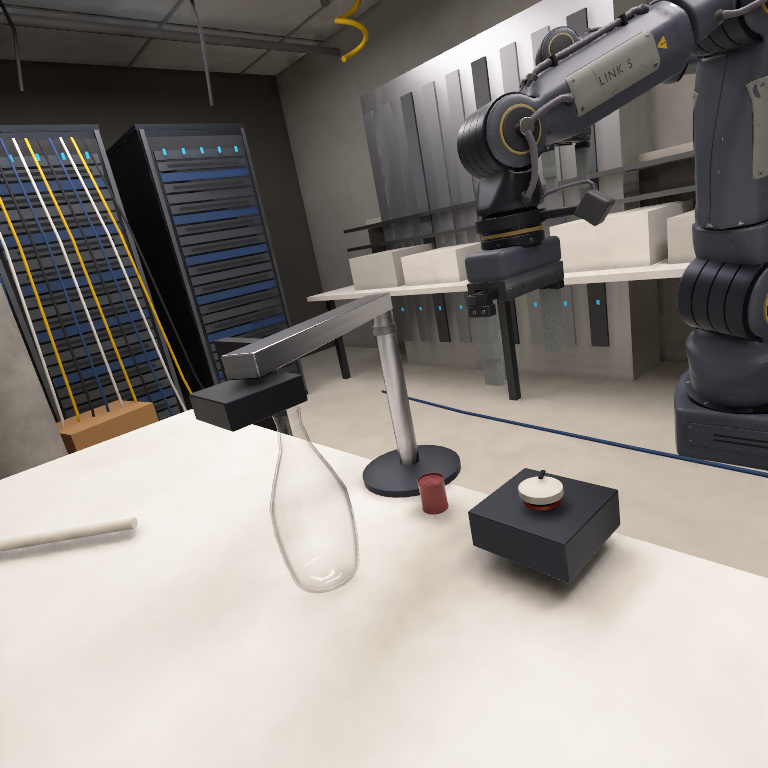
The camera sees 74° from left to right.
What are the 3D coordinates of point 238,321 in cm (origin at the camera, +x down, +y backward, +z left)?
(-51.7, -420.4, 120.3)

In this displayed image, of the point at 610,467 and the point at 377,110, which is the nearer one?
the point at 610,467

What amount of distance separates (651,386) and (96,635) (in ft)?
11.325

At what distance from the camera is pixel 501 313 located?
134.79 inches

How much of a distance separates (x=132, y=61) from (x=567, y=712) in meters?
5.978

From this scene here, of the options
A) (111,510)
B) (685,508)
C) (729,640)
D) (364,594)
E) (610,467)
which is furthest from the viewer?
(610,467)

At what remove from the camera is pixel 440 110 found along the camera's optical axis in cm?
390.4

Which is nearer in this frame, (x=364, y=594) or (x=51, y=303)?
(x=364, y=594)

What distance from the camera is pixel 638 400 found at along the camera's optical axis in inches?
124.94

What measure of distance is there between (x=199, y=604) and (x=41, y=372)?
333.9cm

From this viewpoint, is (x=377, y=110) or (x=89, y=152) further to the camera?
(x=377, y=110)

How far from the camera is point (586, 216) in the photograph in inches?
18.06

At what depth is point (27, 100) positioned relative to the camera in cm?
437.6

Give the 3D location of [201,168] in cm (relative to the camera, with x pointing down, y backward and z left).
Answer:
(-165.7, -391.0, 140.3)

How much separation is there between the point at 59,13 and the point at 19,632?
185.33 inches

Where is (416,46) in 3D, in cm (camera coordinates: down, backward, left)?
(-292.9, -441.3, -28.2)

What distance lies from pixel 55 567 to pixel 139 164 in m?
3.738

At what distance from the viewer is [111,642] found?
636 mm

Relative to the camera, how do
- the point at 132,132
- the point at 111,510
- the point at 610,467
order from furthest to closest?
the point at 132,132
the point at 610,467
the point at 111,510

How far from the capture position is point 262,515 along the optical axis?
0.878 meters

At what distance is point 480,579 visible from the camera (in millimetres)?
619

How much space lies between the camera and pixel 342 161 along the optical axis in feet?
18.172

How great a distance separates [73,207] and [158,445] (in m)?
2.816
